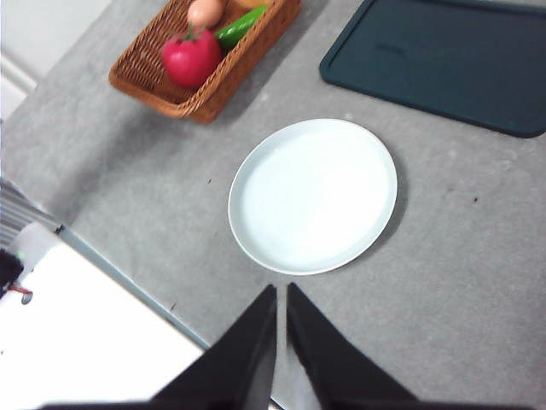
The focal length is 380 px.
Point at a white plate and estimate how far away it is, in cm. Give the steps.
Position in the image: (312, 195)
Edge pixels: (229, 197), (396, 197)
Span in pixels = 396 - 229 = 167 px
True span ≈ 18.6 cm
Distance = focal length × true span / span in pixels = 380 × 18.6 / 167 = 42.3 cm
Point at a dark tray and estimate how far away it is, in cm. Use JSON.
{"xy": [444, 63], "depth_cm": 43.7}
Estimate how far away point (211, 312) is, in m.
0.409
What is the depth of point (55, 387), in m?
0.434
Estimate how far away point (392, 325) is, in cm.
34.2
